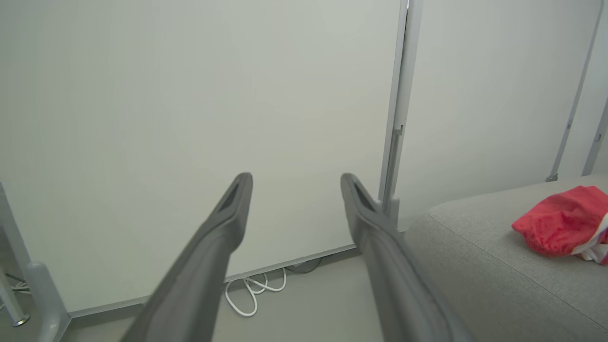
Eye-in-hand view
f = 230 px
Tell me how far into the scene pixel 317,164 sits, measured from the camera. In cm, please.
Around 69.3 centimeters.
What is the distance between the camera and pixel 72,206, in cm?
Around 49.9 centimeters.
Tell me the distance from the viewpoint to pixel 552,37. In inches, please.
Around 35.2 inches.
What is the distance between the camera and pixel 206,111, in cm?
Around 54.4 centimeters.
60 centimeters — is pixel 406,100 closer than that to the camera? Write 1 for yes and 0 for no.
0
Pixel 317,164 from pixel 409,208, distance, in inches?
Around 18.1 inches.
